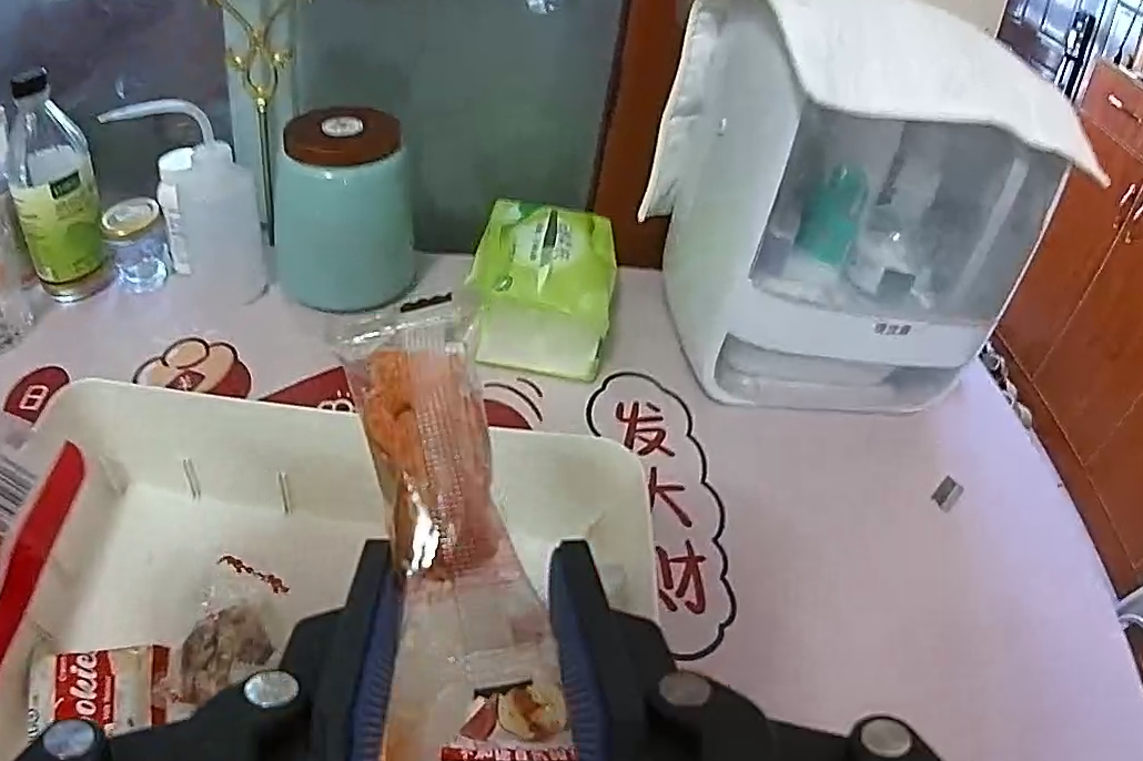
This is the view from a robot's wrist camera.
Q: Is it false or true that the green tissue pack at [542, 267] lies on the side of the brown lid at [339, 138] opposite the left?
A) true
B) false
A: A
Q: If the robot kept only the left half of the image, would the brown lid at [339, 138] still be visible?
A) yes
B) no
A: A
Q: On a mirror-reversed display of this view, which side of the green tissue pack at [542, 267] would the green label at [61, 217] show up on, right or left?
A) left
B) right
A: B
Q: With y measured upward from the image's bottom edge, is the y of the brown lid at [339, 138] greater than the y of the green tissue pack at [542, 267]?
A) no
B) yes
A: B
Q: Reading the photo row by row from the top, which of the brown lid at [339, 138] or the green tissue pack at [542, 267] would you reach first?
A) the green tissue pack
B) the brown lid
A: B
